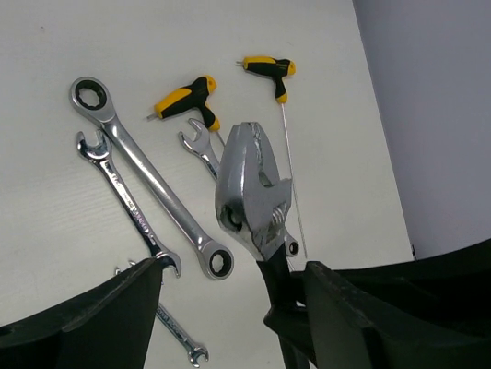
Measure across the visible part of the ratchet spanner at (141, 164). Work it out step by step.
Real span ≈ 22.9 cm
Edge pixels: (77, 79), (226, 277)
Span in the image = √((226 - 77)² + (277 - 79)²) = 248 px
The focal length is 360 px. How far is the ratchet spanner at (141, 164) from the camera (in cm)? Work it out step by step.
Distance from the camera = focal length · real span / span in the image = 360 · 22.9 / 248 = 33.2 cm
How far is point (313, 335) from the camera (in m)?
0.137
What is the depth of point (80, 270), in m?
0.300
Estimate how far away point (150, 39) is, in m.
0.348
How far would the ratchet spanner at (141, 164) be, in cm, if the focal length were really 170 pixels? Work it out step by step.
Distance from the camera = focal length · real span / span in the image = 170 · 22.9 / 248 = 15.7 cm
